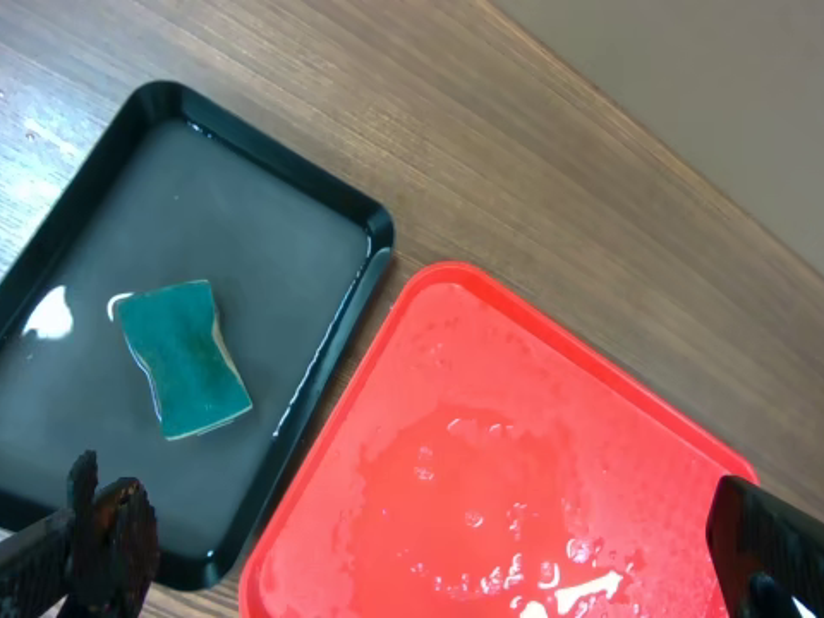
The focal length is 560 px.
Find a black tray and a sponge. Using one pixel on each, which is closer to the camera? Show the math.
Black tray: pixel (193, 203), depth ≈ 37.6 cm
Sponge: pixel (169, 315), depth ≈ 33.6 cm
Depths: 33.6 < 37.6
Closer to the camera: sponge
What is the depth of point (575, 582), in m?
0.454
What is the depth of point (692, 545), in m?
0.503
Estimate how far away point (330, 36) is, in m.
0.434
